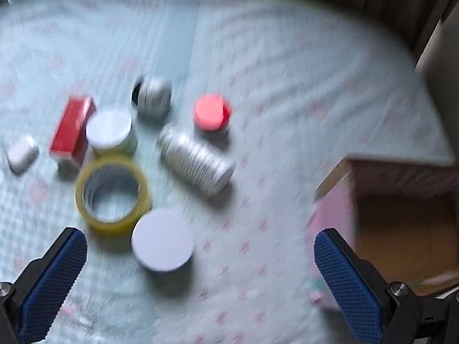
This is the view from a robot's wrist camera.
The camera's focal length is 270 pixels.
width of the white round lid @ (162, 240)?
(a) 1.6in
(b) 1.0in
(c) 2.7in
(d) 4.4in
(c)
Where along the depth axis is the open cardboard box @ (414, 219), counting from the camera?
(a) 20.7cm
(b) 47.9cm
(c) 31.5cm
(c)
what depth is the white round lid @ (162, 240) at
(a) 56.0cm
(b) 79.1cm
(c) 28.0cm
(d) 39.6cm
(c)
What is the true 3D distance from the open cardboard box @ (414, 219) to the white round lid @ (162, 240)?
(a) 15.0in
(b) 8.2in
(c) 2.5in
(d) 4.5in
(a)
